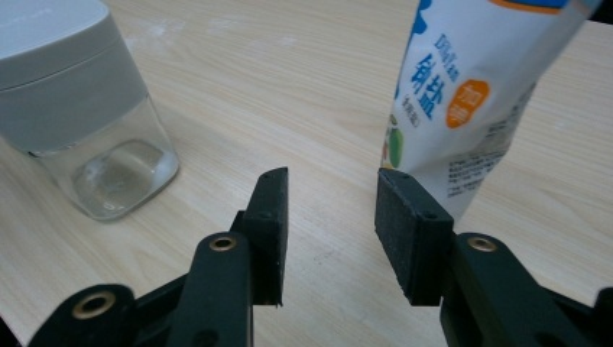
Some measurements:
So how far away from us is the spot at (356, 48) in this picture, in inches?
The depth is 14.0 inches.
the depth at the spot at (133, 112), in inches?
That's 7.7 inches.
Say whether the spot at (553, 269) sits closer to the lens than the spot at (512, 117) does.
no
What distance separates the spot at (71, 94) from the camera, in inches?
I'd say 5.8 inches.
how far apart the spot at (123, 168) and the spot at (553, 269)
(Unit: inches)
I get 10.7 inches.
Is it the spot at (123, 168) or the spot at (217, 281) that's closer to the camera?
the spot at (217, 281)
